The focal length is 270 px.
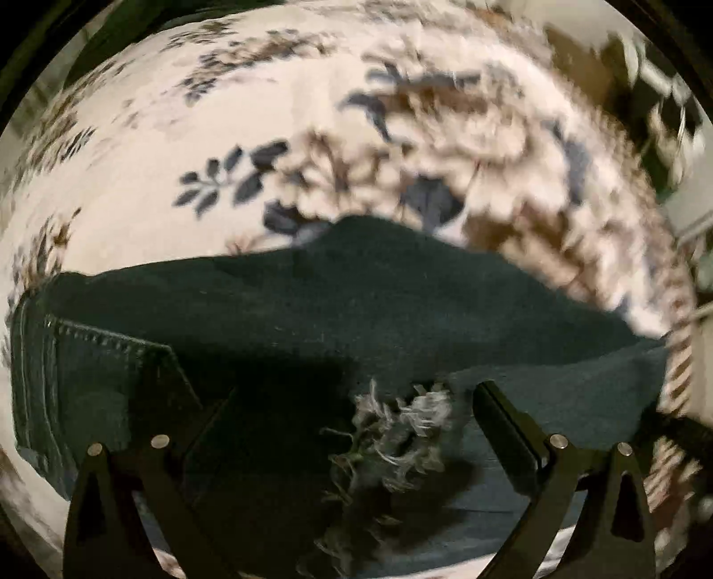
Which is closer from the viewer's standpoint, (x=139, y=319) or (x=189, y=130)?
(x=139, y=319)

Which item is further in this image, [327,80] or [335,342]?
[327,80]

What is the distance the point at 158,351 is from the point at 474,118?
29.0cm

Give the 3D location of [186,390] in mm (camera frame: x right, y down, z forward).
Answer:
(-81, 41, 105)

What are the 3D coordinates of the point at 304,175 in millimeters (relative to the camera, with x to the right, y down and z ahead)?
(-34, -79, 156)

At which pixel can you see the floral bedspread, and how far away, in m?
[312,134], 0.168 m

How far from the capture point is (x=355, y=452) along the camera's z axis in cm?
10.8

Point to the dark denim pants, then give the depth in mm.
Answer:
(357, 312), 123 mm

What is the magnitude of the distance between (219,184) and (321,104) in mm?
108

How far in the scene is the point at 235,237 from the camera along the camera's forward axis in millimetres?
140

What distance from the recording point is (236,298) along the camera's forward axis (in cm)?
11.9

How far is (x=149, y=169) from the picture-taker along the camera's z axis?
0.15m

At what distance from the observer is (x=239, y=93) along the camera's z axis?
0.603ft

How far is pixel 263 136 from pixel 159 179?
0.09 metres

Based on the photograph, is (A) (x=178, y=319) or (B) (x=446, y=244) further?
(B) (x=446, y=244)

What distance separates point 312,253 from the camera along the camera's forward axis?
128 millimetres

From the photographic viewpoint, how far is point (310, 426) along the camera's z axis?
0.11 metres

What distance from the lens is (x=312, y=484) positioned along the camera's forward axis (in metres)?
0.10

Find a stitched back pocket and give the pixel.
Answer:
[112,379]

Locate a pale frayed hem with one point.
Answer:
(392, 428)
